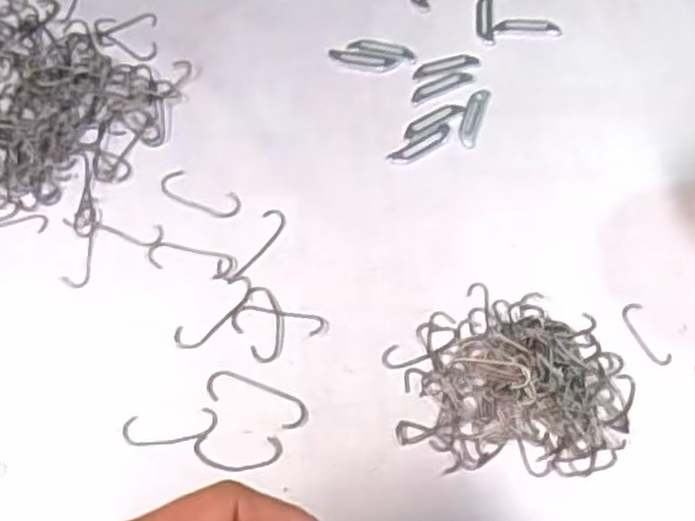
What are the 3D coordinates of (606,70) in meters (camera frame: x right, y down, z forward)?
(0.153, -0.113, 0.453)

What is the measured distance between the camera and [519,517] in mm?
339

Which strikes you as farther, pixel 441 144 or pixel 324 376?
pixel 441 144

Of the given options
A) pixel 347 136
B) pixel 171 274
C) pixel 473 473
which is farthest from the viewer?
pixel 347 136

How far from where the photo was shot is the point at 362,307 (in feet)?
1.26

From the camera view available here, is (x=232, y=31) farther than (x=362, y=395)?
Yes

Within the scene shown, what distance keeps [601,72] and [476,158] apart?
0.10 m

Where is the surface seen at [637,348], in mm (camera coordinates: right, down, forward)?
(143, 43, 376)

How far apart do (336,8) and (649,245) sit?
0.23 meters

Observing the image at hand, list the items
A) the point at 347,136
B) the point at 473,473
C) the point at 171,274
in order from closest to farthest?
the point at 473,473, the point at 171,274, the point at 347,136

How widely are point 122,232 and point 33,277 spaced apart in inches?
1.92

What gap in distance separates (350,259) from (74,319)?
5.51 inches

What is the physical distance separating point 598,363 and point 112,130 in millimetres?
285

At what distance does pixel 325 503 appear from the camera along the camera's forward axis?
34.0 cm

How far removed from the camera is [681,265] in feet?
1.30

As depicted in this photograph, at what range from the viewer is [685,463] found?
0.35 metres

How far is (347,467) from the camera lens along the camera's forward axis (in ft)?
1.14

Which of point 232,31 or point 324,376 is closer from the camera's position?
point 324,376

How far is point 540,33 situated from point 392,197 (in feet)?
0.49

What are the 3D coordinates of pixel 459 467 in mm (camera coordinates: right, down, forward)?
(51, 94, 348)

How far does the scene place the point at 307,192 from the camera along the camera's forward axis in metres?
0.41

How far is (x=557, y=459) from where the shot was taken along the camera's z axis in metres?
0.35

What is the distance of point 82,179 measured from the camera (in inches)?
16.23
